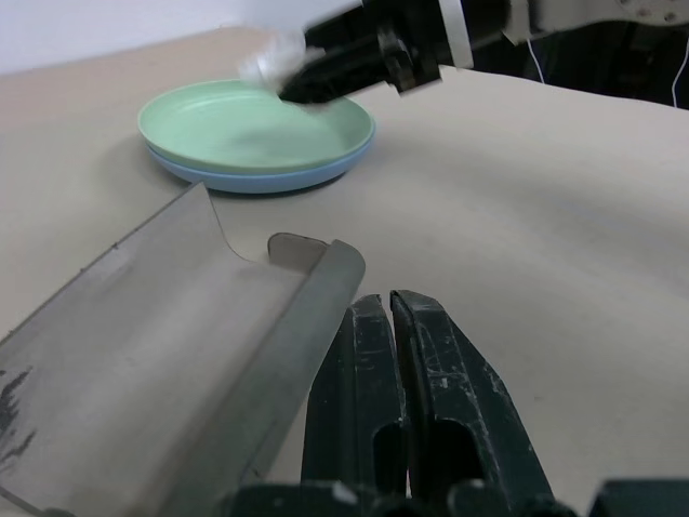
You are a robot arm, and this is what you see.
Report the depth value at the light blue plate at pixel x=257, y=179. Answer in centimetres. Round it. ~29 centimetres
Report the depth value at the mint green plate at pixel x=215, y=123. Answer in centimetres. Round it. ~37 centimetres
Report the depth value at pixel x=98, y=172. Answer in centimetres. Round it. ~32 centimetres
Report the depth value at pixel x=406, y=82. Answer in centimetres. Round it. ~24 centimetres
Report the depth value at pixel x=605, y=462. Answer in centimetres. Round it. ~16 centimetres
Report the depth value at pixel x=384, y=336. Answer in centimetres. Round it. ~8 centimetres
